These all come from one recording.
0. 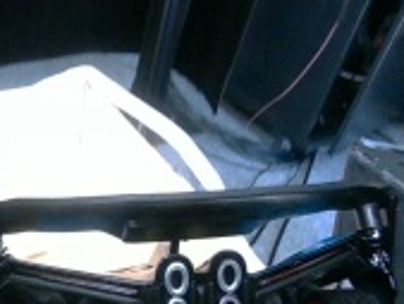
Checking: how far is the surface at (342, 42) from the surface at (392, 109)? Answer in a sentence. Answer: The distance from the surface at (342, 42) to the surface at (392, 109) is 2.0 feet.
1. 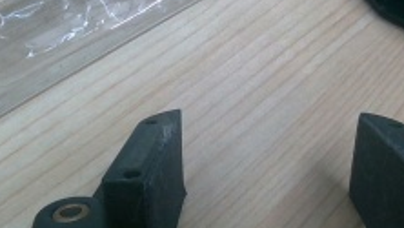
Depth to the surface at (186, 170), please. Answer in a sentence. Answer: Along the camera's viewing axis, the surface at (186, 170) is 0.4 feet out.
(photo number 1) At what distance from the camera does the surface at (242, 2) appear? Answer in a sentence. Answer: From where the picture was taken, the surface at (242, 2) is about 0.5 feet away.
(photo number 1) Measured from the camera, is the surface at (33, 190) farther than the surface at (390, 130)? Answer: yes
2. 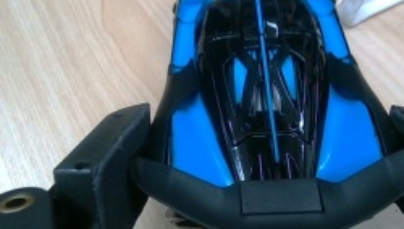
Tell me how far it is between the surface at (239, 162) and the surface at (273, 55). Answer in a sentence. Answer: The direct distance between the surface at (239, 162) and the surface at (273, 55) works out to 0.1 feet.
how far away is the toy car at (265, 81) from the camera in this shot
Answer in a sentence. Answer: The toy car at (265, 81) lies at roughly 0.3 feet from the camera.
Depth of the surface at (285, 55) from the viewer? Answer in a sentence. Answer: The distance from the camera to the surface at (285, 55) is 0.3 feet.
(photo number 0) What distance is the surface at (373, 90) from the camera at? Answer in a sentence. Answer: The surface at (373, 90) has a depth from the camera of 6.4 feet.
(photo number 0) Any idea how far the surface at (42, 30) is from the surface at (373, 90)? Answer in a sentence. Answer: The estimated distance from the surface at (373, 90) to the surface at (42, 30) is 3.8 feet.
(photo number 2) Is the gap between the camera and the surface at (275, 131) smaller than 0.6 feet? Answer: yes
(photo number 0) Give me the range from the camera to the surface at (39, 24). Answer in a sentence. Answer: The surface at (39, 24) lies at roughly 5.2 feet from the camera.
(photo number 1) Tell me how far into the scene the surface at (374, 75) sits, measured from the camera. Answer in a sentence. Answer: Along the camera's viewing axis, the surface at (374, 75) is 0.4 feet out.
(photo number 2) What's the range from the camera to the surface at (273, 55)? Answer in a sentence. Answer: The image puts the surface at (273, 55) at a depth of 0.3 feet.
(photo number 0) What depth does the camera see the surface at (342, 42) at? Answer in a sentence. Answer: The distance between the lens and the surface at (342, 42) is 5.5 feet.
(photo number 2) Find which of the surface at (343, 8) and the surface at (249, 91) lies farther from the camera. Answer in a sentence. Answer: Of the surface at (343, 8) and the surface at (249, 91), the more remote from the camera is the surface at (343, 8).
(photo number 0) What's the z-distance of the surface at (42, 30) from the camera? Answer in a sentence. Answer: From where the picture was taken, the surface at (42, 30) is about 5.2 feet away.
